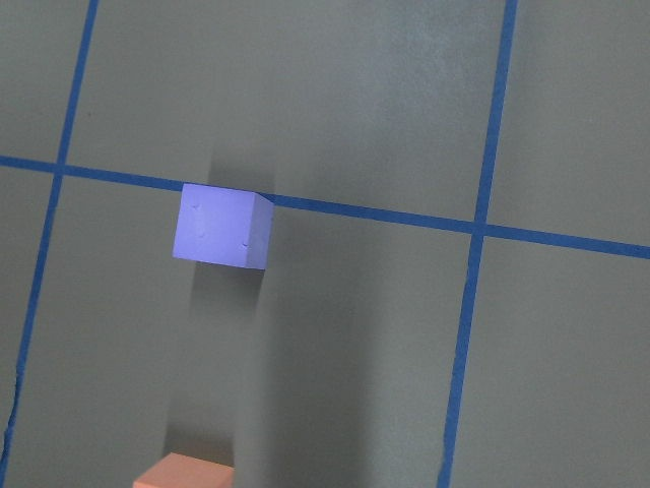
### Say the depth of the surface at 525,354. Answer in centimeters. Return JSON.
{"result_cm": 38.9}

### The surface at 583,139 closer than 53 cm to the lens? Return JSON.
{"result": true}

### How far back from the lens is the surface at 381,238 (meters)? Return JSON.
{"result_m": 0.413}

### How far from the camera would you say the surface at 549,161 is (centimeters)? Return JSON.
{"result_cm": 39.8}

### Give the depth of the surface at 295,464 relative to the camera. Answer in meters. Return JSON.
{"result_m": 0.407}

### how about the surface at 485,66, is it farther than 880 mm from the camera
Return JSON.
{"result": false}

